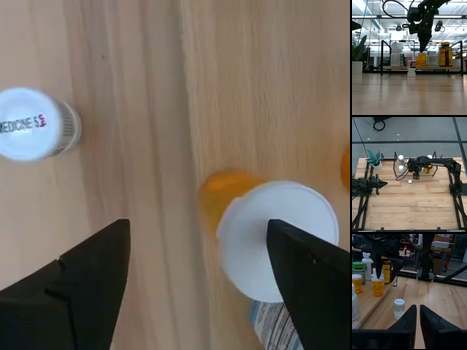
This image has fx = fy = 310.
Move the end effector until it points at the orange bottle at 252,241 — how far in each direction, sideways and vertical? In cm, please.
Right by 1.7 cm and down by 0.5 cm
